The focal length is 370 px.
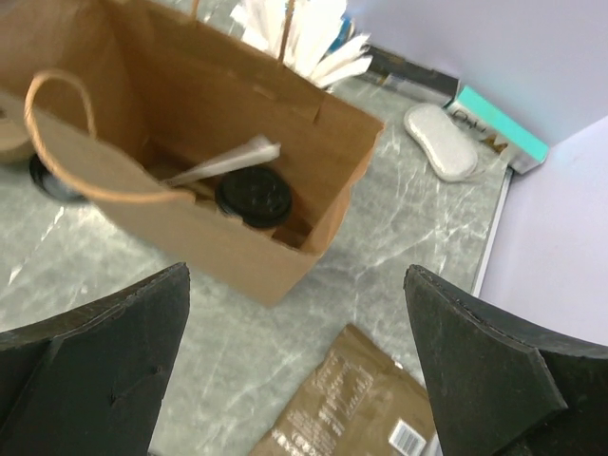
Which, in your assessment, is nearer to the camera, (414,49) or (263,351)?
(263,351)

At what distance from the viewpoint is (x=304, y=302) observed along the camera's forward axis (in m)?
0.54

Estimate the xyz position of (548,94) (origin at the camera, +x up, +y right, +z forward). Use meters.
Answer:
(0.211, 0.380, 0.592)

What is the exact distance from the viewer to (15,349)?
0.210ft

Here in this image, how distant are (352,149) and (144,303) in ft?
0.85

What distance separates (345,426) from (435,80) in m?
0.57

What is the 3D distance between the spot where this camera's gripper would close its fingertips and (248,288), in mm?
322

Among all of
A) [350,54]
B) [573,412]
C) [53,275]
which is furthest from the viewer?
[53,275]

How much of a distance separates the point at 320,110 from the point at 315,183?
0.12 metres

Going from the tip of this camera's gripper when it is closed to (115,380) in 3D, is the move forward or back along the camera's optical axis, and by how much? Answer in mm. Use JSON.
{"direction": "back", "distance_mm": 56}

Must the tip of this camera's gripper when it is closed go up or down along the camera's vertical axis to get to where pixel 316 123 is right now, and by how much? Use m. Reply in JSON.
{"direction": "up", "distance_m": 0.109}

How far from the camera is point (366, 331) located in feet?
1.81

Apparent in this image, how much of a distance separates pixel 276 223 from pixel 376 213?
24.3cm

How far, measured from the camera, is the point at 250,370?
19.88 inches

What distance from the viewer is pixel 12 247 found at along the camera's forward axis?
488 millimetres

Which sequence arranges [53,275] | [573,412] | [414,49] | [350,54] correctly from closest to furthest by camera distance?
1. [573,412]
2. [350,54]
3. [53,275]
4. [414,49]

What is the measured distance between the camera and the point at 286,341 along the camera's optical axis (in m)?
0.53

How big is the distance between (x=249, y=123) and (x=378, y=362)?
36.7cm

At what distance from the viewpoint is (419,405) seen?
509 mm

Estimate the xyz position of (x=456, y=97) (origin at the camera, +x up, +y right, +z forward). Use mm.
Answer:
(226, 255, 653)

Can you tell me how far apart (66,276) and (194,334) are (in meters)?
0.19

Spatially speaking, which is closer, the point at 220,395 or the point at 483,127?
the point at 220,395

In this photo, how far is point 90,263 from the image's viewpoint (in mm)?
502

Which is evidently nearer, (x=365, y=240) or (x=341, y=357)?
(x=341, y=357)

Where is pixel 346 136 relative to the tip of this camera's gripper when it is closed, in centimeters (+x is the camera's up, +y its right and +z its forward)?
(9.6, 3.6, 17.4)

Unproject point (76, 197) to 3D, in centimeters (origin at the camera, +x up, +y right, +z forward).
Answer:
(4.1, -33.0, 52.1)

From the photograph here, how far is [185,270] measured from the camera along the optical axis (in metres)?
0.14
